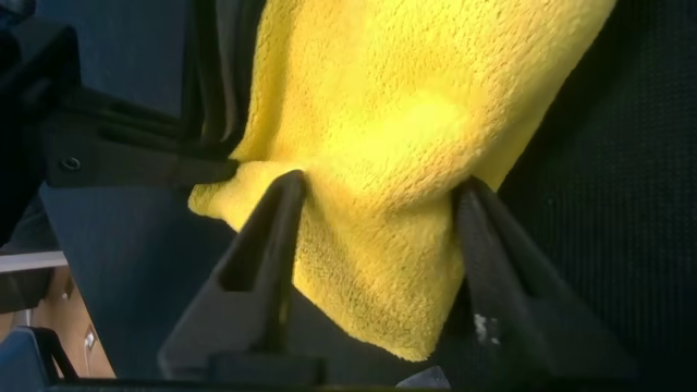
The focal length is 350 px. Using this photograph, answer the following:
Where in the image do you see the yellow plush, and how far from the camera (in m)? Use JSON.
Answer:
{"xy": [403, 142], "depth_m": 0.122}

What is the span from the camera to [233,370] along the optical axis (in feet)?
0.223

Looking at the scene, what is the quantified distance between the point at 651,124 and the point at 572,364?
77 mm

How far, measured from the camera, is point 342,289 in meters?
0.146

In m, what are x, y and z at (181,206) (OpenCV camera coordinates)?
(-0.111, 0.004, 0.237)

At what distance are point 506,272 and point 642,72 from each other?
74 mm

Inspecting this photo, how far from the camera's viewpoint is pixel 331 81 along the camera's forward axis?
0.157 meters

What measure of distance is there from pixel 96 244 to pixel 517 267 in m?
0.336

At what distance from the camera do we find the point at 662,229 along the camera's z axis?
0.329 feet

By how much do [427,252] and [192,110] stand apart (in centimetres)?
11.8

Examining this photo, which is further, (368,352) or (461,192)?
(368,352)

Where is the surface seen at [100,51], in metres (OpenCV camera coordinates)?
(-0.219, -0.132, 0.312)

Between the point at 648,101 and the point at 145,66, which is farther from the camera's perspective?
the point at 145,66

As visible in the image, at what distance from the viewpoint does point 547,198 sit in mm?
116

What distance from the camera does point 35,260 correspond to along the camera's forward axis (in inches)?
70.50

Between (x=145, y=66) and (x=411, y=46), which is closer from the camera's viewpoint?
(x=411, y=46)

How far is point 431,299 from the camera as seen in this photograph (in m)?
0.132

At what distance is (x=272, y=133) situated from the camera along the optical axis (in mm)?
162
